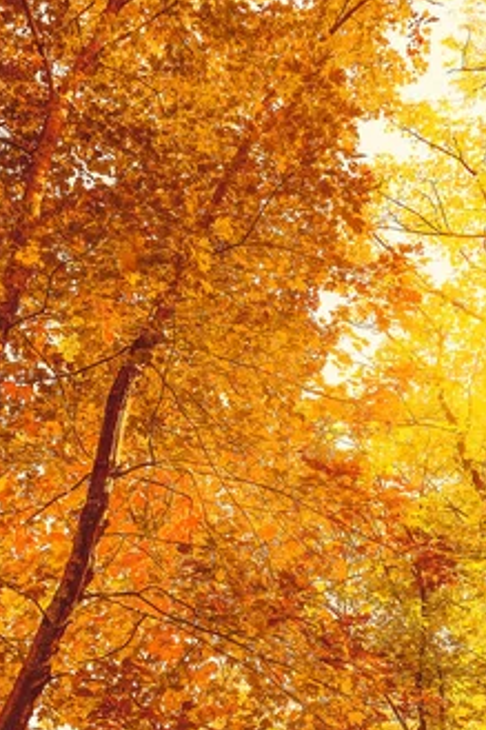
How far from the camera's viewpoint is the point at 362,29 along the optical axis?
6691mm

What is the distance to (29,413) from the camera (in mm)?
5445

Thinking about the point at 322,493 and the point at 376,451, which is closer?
the point at 322,493

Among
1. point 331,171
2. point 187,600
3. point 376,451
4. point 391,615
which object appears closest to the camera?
point 187,600

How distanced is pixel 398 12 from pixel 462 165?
2181 millimetres

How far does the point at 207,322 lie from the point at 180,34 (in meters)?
2.67

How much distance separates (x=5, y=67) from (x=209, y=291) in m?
2.55

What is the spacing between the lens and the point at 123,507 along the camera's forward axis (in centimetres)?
553

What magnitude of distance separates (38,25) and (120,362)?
251cm

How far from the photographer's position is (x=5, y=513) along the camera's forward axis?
15.5ft

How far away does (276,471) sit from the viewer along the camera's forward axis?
5271mm

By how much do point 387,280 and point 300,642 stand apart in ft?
9.56

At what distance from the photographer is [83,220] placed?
549 centimetres

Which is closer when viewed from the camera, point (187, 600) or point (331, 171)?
point (187, 600)

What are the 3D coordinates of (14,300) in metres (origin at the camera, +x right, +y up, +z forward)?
(-1.53, 0.40, 5.08)

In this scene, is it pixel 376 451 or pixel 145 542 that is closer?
pixel 145 542

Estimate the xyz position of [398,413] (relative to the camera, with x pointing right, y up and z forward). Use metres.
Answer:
(1.54, -0.50, 7.11)

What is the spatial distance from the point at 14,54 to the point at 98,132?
43.7 inches

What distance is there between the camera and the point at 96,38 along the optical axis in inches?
246

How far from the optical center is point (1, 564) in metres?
5.54

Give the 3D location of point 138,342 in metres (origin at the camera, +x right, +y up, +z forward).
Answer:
(-0.78, 0.14, 5.59)

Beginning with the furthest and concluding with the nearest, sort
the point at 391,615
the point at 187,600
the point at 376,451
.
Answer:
the point at 391,615 > the point at 376,451 > the point at 187,600

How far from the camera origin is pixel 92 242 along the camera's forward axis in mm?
5523
